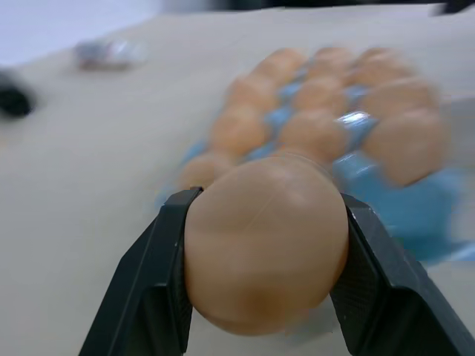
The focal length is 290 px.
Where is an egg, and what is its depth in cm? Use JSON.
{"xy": [266, 230], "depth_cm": 6.5}
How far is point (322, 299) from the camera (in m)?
0.07
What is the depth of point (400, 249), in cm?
6.2
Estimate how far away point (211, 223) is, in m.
0.07
